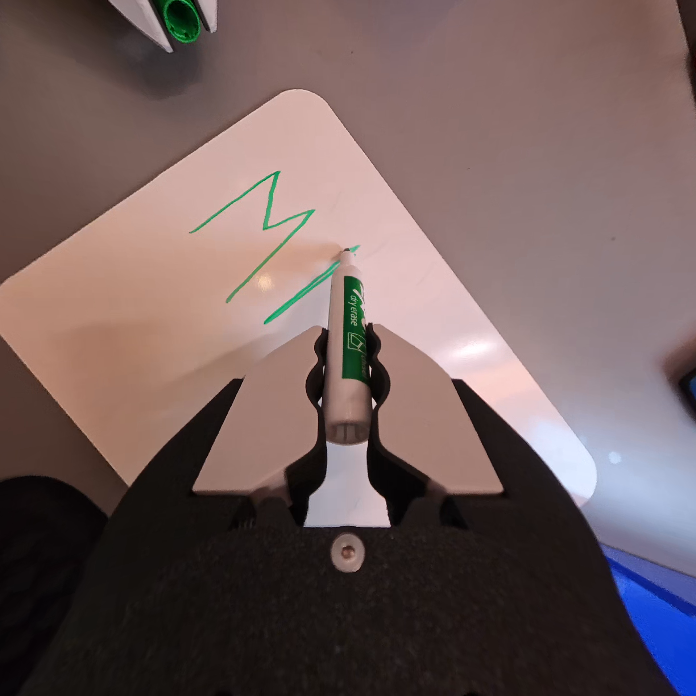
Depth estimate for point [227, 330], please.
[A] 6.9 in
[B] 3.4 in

A

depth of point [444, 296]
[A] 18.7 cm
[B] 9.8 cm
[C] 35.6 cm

A

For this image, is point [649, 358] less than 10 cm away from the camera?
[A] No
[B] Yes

A

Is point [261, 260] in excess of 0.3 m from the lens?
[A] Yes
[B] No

B

